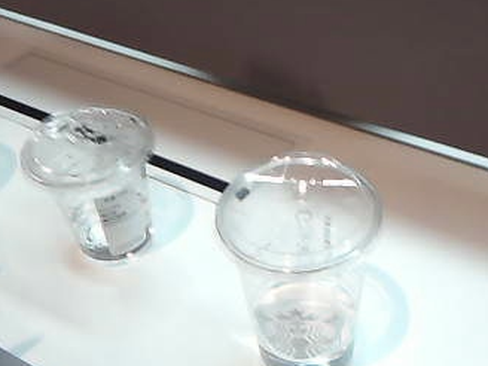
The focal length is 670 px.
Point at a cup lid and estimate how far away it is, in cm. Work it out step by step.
Position in the image: (301, 213)
Opposite edges: (217, 212), (380, 212)
Size in the image = 380 - 217 = 163 px
True size ≈ 9.3 cm
Distance = focal length × true size / size in the image = 670 × 9.3 / 163 = 38.2 cm
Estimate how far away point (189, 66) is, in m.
0.740
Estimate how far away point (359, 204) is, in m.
0.387
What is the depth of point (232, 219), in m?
0.382
